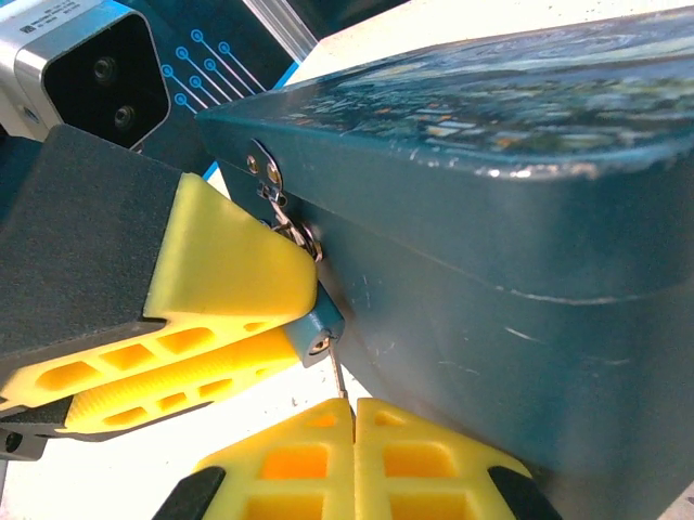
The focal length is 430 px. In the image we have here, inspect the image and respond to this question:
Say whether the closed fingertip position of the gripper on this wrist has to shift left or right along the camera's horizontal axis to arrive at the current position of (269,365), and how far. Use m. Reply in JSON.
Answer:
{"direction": "left", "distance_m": 0.022}

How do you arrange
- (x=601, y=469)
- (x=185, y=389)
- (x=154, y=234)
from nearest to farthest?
(x=601, y=469) → (x=154, y=234) → (x=185, y=389)

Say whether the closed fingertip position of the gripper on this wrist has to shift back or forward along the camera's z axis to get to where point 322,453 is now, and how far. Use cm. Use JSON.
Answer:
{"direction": "back", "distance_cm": 2.3}

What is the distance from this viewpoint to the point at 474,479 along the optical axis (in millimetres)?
60

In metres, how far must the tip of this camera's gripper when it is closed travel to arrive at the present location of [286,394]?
0.157

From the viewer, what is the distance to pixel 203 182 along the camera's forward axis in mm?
93

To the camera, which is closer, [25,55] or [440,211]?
[440,211]

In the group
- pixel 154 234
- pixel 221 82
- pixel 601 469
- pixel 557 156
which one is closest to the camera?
pixel 557 156

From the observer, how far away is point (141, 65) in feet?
0.474

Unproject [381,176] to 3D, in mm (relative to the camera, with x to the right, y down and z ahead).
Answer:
(5, -13, 61)

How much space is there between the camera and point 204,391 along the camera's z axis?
0.114m

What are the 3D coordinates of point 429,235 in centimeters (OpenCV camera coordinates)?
(1.1, -0.4, 5.7)

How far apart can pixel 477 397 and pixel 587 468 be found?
0.018 metres

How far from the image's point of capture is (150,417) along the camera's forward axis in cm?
11.2

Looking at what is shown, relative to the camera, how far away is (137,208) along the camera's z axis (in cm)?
8.6

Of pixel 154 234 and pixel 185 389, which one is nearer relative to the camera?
pixel 154 234

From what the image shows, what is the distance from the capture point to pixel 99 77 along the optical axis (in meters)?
0.132

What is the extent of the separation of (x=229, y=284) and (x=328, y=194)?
1.11 inches

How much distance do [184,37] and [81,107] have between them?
614 mm

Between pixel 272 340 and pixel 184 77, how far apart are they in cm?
66.9

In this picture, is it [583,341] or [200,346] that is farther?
[200,346]

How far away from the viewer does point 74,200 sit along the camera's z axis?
0.277 feet

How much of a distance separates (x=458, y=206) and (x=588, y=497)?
53 millimetres

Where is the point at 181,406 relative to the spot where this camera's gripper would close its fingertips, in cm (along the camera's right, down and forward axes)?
(-4.7, 0.4, 2.2)

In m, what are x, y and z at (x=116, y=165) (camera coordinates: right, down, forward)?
(-0.050, -0.021, 0.091)

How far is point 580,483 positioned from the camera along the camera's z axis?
0.063 m

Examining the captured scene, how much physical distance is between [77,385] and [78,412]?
1.7 cm
